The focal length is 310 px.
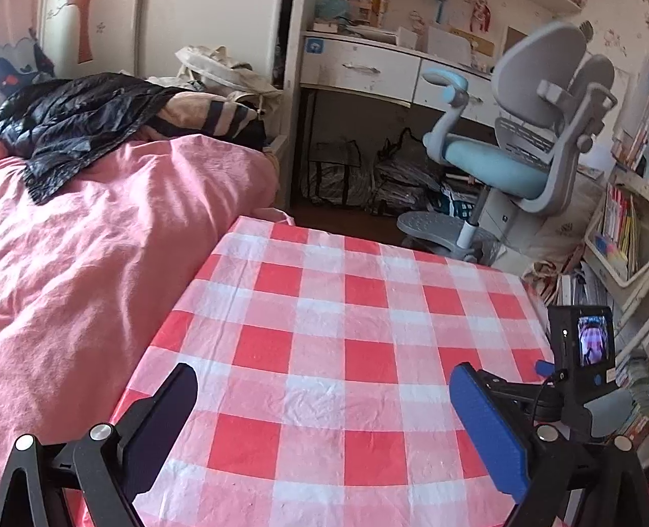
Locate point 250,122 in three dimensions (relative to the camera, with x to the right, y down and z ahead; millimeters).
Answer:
(-186, -359, 725)

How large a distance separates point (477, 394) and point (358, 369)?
225 millimetres

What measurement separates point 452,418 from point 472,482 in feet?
0.234

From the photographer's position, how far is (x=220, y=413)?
9.44 inches

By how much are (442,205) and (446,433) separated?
135.5 cm

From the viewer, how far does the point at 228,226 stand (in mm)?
472

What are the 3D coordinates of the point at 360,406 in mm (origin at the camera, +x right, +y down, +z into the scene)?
(34, 132, 269)

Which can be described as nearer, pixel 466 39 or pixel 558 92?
pixel 558 92

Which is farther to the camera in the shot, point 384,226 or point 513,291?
point 384,226

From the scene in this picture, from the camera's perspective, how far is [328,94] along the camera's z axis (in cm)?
143.7

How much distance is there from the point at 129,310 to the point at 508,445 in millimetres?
336

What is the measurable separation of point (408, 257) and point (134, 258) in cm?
37.8

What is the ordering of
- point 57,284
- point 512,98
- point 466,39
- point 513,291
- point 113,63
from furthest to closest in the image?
point 466,39 → point 113,63 → point 512,98 → point 513,291 → point 57,284

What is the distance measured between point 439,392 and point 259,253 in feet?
0.936

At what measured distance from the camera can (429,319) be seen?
0.372 m

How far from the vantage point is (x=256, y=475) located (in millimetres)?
202

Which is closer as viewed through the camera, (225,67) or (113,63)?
(225,67)

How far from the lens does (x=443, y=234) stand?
40.51 inches

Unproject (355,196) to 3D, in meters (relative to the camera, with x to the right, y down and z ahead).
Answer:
(0.143, -0.313, 1.435)

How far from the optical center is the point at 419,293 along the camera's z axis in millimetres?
409

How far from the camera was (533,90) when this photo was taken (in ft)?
1.682

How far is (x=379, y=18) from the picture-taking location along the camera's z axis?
3.738 ft

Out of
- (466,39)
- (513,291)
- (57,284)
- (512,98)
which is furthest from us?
(466,39)
